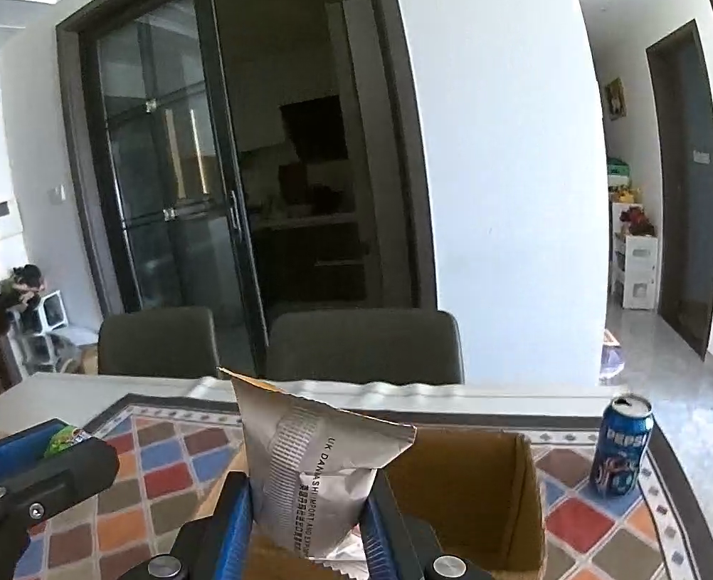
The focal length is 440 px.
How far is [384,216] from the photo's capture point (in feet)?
5.360

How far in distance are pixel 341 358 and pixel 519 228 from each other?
0.843 meters

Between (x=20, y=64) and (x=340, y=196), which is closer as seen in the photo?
(x=20, y=64)

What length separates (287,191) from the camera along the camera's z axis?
3282 millimetres

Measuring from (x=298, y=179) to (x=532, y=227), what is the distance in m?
2.220

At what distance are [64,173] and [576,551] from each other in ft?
7.525

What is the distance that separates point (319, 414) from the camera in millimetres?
100

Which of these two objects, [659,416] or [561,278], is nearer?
[561,278]

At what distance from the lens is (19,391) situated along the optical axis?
884mm

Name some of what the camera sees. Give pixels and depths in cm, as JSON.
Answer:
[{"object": "blue Pepsi can", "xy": [620, 445], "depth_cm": 39.1}, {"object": "silver snack packet", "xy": [310, 481], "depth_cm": 9.5}, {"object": "box", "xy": [484, 488], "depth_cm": 33.7}]

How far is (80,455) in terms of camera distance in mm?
110

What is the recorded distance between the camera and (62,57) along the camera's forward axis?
154.9 cm

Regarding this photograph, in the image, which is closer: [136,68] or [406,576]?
[406,576]

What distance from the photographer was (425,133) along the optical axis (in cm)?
133.4

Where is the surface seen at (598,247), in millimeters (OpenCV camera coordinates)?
(798, -168, 1291)

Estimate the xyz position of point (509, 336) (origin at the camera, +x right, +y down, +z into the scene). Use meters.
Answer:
(0.528, 0.145, 1.446)

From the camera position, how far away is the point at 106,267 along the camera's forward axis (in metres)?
1.872

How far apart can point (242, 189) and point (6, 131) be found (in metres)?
1.541
